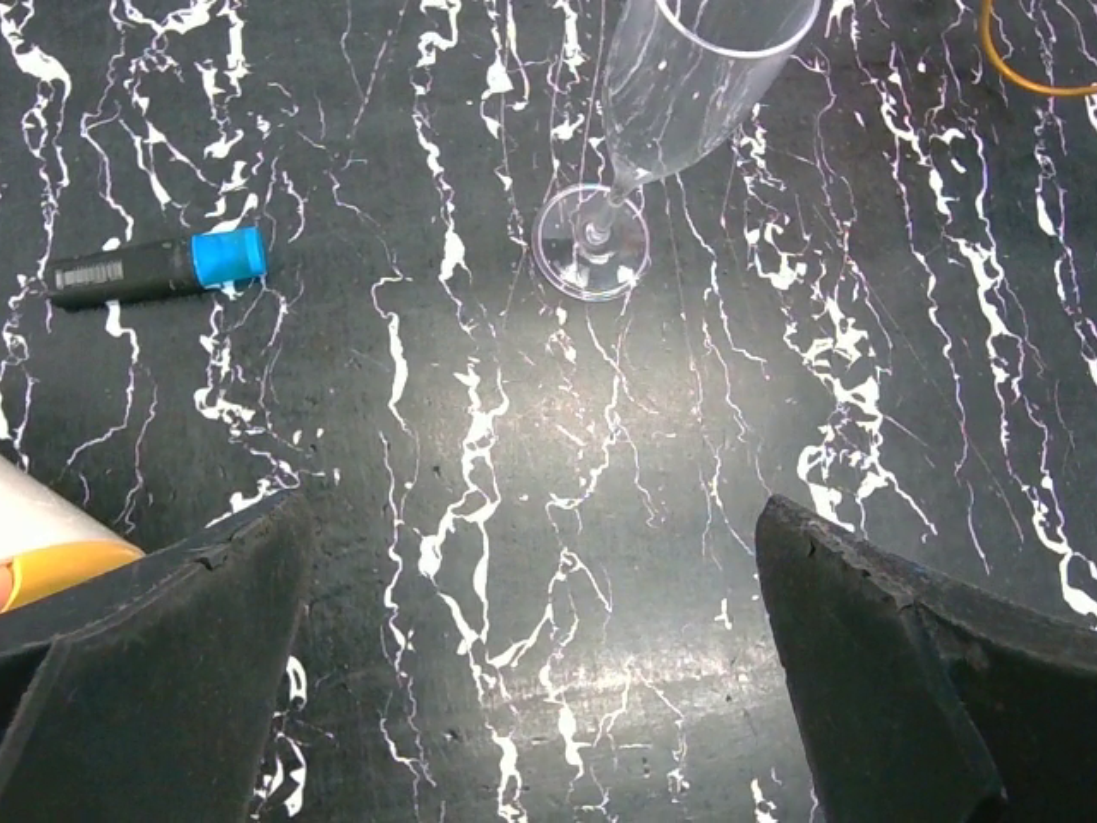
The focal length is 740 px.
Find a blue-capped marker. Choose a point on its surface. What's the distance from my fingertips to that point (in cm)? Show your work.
Where the fingertips would meet: pixel (531, 507), depth ≈ 14.9 cm
Blue-capped marker: pixel (196, 264), depth ≈ 37.2 cm
Ahead = object depth − fingertip depth = 37.2 − 14.9 = 22.3 cm
Right of the fingertips ≈ -17.3 cm
Down from the fingertips ≈ -9.5 cm
Distance = √(ahead² + right² + down²) = √(22.3² + (-17.3)² + (-9.5)²) = 29.8 cm
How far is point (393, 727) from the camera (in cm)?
37.0
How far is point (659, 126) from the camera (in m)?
0.254
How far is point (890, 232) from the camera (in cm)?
44.4
